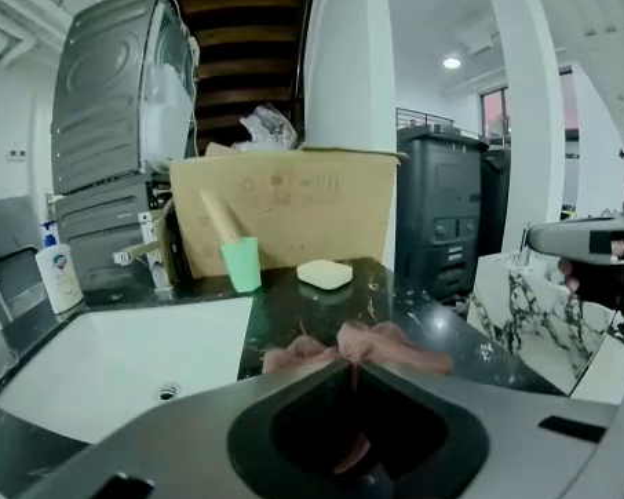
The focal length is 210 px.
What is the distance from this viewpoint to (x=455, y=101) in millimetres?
4561

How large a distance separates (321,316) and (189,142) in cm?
103.9

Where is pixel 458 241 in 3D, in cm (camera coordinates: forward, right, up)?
(90.4, 74.1, 4.3)

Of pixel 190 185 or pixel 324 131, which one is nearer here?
pixel 190 185

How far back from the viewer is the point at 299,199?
449mm

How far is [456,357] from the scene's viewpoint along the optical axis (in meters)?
0.177

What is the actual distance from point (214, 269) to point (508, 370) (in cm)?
56.6

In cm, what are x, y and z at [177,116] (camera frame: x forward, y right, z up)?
(74.7, -58.8, 55.5)

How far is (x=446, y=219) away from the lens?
0.864 metres

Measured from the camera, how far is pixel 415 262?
93.3 centimetres

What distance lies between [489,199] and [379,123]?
966 mm

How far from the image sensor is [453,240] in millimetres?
896

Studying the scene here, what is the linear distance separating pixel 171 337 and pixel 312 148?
1.375 feet

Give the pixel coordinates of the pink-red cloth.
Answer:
(379, 345)

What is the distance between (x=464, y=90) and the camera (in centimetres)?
421.3

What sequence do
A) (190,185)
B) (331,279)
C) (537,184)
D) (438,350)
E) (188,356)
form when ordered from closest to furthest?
(438,350) < (188,356) < (331,279) < (190,185) < (537,184)

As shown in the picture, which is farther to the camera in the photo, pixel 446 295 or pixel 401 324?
pixel 446 295

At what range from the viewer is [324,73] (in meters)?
1.183
